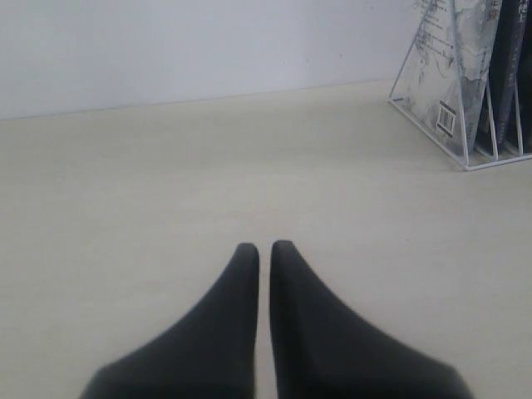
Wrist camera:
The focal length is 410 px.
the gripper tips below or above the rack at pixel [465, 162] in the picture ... below
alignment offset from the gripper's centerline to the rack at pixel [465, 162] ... right: 22.2 centimeters, down: 7.0 centimeters
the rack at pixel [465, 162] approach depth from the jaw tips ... 33.6 centimeters
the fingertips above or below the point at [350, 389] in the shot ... above
